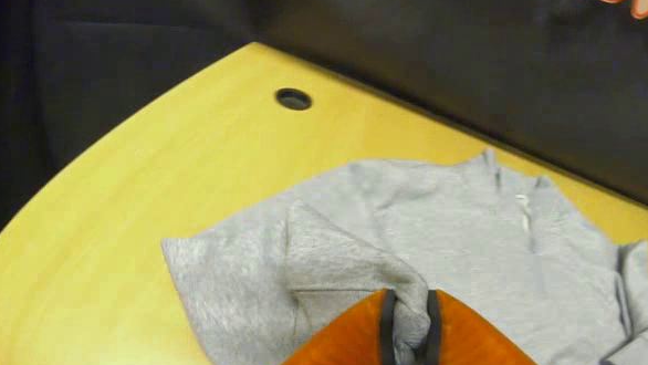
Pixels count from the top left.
Operator: Work out how far the surface at <492, 283> is from the camera's viewpoint. Answer in cm.
Robot: about 31.0 centimetres
Operator: From the surface at <571, 316>, how far is the surface at <593, 246>? Answer in cm.
Robot: about 14.8 centimetres
Operator: does the surface at <452, 122> exceed 120 centimetres in distance from the camera
(Y/N)
Robot: N
